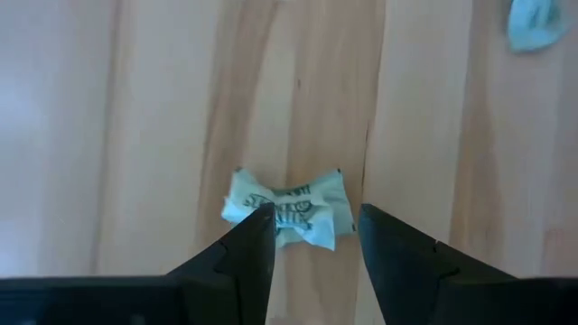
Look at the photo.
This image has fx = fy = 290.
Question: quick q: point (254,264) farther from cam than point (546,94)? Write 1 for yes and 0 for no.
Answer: 0

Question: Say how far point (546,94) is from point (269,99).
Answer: Point (269,99) lies at a distance from point (546,94) of about 13.8 cm.

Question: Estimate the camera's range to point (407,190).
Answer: The distance from the camera to point (407,190) is 14.7 cm.

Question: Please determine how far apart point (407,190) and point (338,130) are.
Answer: The real-world distance between point (407,190) and point (338,130) is approximately 4.6 cm.

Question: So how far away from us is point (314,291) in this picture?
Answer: From the lens, point (314,291) is about 15.0 cm away.

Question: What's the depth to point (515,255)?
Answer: Along the camera's viewing axis, point (515,255) is 14.6 cm out.

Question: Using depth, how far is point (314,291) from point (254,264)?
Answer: Between point (314,291) and point (254,264), the distance is 9.3 cm.

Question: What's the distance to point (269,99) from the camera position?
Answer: The camera's distance to point (269,99) comes out to 15.0 cm.

